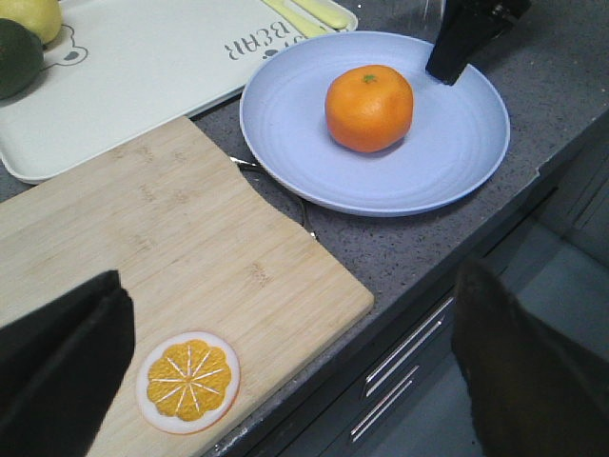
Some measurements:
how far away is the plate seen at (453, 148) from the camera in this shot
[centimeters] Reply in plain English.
It's 39.8 cm away.

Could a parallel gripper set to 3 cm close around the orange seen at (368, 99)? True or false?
False

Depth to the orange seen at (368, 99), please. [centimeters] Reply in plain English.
Somewhere near 36.9 cm.

